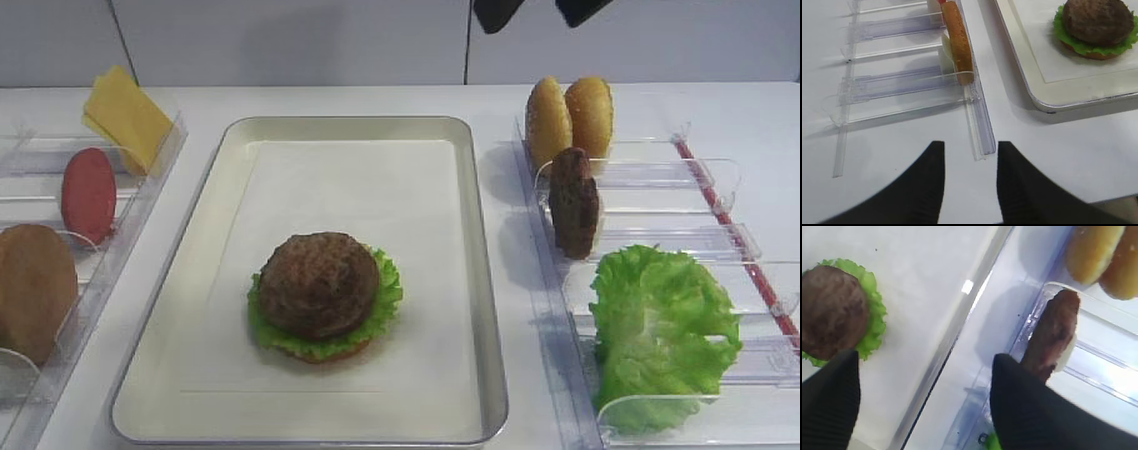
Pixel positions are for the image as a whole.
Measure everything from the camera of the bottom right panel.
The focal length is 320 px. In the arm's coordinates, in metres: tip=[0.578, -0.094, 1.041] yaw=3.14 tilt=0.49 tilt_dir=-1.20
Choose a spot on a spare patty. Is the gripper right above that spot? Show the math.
Spare patty: pixel (1053, 333)
Where the gripper would land: (967, 342)
Gap right in the image: about 0.071 m
Gap up in the image: about 0.011 m
Image right, in the arm's axes = (cos(yaw), sin(yaw)) = (cos(3.14), sin(3.14)) = (-1.000, 0.002)
Image up, in the arm's axes = (-sin(yaw), cos(yaw)) = (-0.002, -1.000)
Move = gap right * image right + gap up * image up = 0.071 * (-1.000, 0.002) + 0.011 * (-0.002, -1.000) = (-0.071, -0.011) m
New position = tip + move = (0.578, -0.094) + (-0.071, -0.011) = (0.507, -0.105) m
Distance to move = sqrt((-0.071)^2 + (-0.011)^2) = 0.072 m
Lined up (within 0.02 m)? 0.072 >= 0.02, so no
